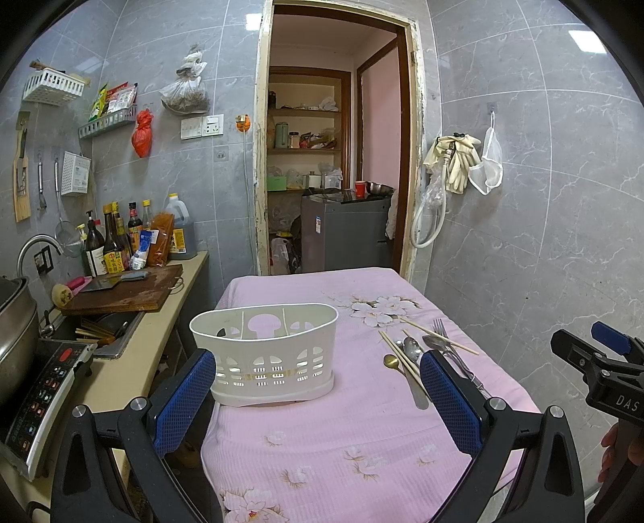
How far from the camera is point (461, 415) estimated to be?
6.6 cm

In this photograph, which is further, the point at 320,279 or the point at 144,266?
the point at 144,266

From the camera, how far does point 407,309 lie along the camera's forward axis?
559 mm

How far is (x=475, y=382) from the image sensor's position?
32.9 cm

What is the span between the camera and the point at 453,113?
80.4 cm

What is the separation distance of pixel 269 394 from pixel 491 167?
3.065ft

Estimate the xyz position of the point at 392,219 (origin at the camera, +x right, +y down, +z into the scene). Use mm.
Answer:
(449, -371, 1417)

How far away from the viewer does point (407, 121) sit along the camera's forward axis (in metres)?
0.956

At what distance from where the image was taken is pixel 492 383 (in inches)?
12.56

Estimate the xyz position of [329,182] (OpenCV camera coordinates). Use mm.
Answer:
(104, -867, 2079)

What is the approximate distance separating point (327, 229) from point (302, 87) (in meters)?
1.586

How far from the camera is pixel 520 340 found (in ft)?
2.131

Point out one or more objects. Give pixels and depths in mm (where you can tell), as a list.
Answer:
- induction cooker [44,386]
- cutting board [125,291]: 524 mm
- white slotted utensil caddy [268,354]: 274 mm
- kitchen counter [132,358]: 349 mm
- doorway [333,163]: 2191 mm
- pink-clothed table [346,434]: 268 mm

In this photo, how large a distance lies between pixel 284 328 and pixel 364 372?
0.149 m

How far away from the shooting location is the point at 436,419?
0.276 metres

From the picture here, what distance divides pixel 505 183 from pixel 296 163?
1.848 m

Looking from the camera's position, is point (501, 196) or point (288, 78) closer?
point (501, 196)

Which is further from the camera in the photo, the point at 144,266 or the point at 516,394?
the point at 144,266
